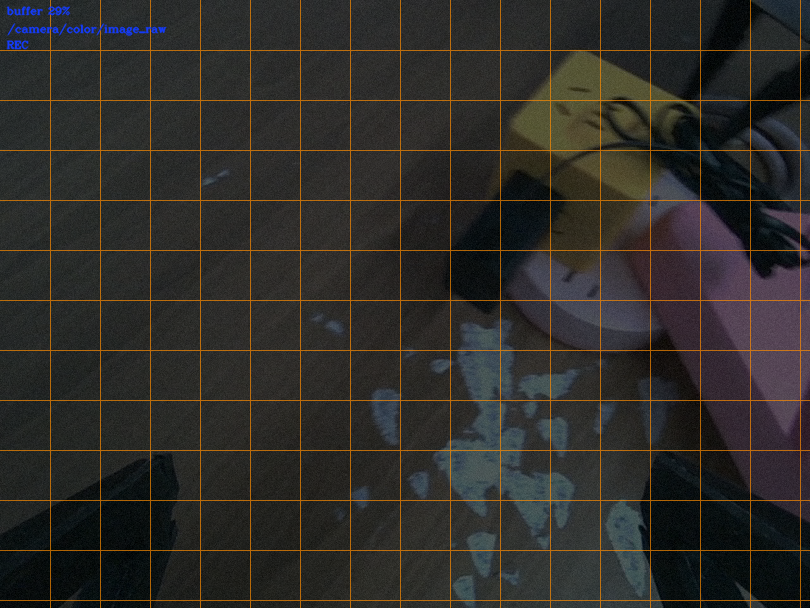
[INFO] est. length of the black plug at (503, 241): 5.7 cm
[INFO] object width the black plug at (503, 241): 2.5 cm
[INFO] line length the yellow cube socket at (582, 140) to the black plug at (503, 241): 5.0 cm
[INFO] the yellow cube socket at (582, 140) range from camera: 19.1 cm
